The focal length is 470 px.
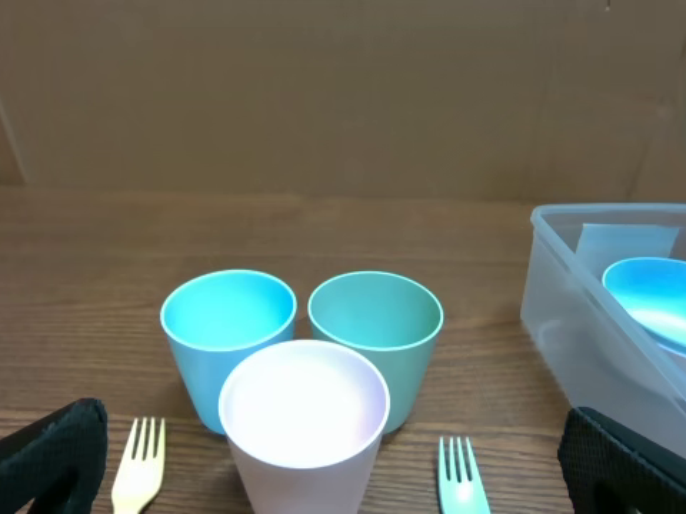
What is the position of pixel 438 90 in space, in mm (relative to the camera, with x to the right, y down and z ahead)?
(111, -195, 545)

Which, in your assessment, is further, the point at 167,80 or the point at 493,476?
the point at 167,80

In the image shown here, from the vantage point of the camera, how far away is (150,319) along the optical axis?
0.39 metres

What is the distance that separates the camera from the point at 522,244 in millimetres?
515

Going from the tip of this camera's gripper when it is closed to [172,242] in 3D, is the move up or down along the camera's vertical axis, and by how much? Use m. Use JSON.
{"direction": "up", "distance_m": 0.050}

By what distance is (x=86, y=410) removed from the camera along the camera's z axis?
0.09 metres

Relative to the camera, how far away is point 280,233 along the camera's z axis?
52.4 centimetres

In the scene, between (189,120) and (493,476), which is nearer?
(493,476)

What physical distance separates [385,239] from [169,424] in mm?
301

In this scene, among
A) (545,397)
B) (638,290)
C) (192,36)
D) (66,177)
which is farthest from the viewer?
(66,177)

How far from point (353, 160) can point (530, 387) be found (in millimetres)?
357

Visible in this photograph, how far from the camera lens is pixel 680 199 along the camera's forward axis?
2.024 feet

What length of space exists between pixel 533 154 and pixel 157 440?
52.6cm

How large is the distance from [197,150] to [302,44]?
184 mm

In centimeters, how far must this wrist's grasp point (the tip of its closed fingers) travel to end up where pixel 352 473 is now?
11.1

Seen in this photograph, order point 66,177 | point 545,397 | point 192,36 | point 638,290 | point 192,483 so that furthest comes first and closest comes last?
point 66,177 → point 192,36 → point 638,290 → point 545,397 → point 192,483

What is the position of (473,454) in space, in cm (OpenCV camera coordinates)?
(8.0, 12.1, 28.2)

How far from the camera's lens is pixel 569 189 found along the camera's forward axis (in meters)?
0.61

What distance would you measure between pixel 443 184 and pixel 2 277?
19.71 inches

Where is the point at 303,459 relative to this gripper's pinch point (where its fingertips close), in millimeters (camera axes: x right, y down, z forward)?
(-15, 53, 103)

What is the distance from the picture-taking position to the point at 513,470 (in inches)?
10.82

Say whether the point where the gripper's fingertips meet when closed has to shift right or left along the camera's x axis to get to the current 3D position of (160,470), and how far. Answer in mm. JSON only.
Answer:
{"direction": "left", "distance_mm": 102}

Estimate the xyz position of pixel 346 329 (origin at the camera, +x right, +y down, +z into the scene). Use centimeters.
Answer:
(0.2, 4.8, 30.8)

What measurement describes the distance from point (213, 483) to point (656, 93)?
2.027 feet

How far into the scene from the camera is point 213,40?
20.31 inches

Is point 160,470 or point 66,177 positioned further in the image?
point 66,177

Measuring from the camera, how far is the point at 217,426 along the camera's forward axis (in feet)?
0.91
